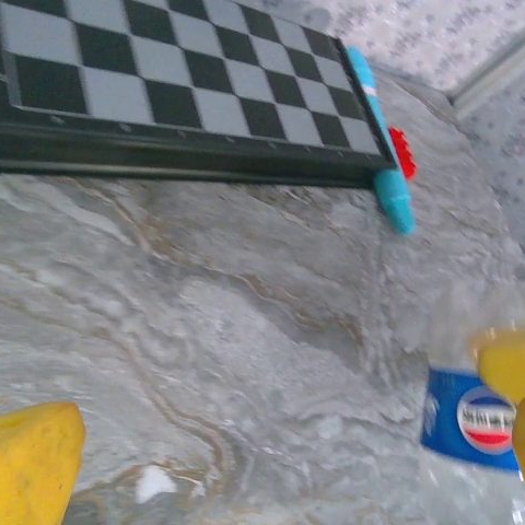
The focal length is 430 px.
(1) Are my jaws positioned on the right of the blue label?
(A) No (B) Yes
Solution: A
(2) Sideways direction to move the gripper toward the bottle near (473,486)?
(A) right (B) left
Solution: A
(3) So if the arm pushes the gripper 2 inches forward, do the fingertips end up past the bottle or not?
(A) Yes (B) No
Solution: B
(4) Quick question: up or down in the image to get the gripper away from the bottle?
(A) down (B) up
Solution: B
